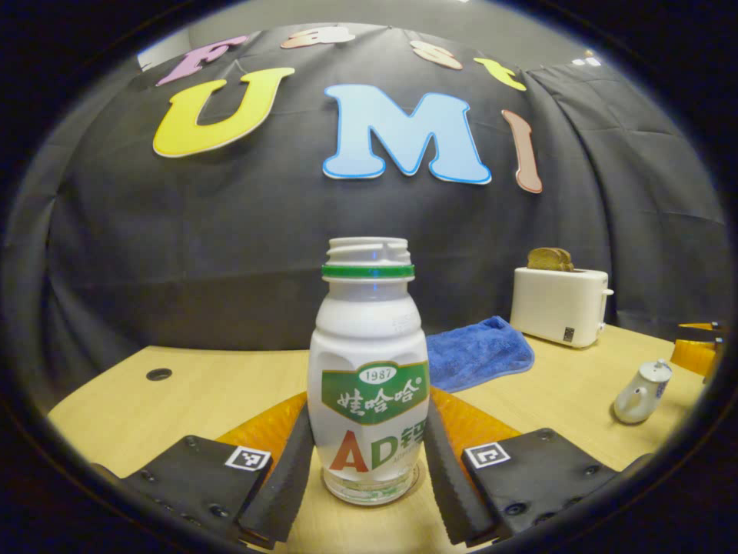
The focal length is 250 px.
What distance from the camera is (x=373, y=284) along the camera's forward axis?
0.304 feet

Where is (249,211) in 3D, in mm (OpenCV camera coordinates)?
(-236, -148, 438)

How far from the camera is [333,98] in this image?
0.426 metres

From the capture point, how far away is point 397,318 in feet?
0.303

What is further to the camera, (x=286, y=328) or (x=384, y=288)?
(x=286, y=328)

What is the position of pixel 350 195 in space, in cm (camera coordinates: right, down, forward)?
(-3.6, -18.5, 47.1)

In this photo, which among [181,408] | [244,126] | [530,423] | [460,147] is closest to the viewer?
[530,423]

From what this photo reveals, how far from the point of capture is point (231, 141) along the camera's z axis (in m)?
0.397

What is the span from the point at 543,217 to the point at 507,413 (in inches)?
25.04

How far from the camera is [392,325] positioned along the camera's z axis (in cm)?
9.1

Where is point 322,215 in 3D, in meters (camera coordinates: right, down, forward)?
(-0.091, -0.136, 0.467)

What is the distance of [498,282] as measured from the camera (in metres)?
0.570

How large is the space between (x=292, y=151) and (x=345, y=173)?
12.5cm

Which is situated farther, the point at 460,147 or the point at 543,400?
the point at 460,147

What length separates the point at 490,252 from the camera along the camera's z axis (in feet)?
1.813

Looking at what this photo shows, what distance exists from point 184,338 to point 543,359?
30.90 inches

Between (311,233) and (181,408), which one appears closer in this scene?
(181,408)

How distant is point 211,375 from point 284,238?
0.334 m

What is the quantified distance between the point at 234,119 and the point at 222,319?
51.6 cm

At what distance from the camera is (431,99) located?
468mm

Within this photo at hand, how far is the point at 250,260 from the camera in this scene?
454 millimetres

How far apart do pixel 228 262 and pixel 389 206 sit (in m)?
0.352

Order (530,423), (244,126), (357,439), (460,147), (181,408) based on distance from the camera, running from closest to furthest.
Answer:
(357,439)
(530,423)
(181,408)
(244,126)
(460,147)
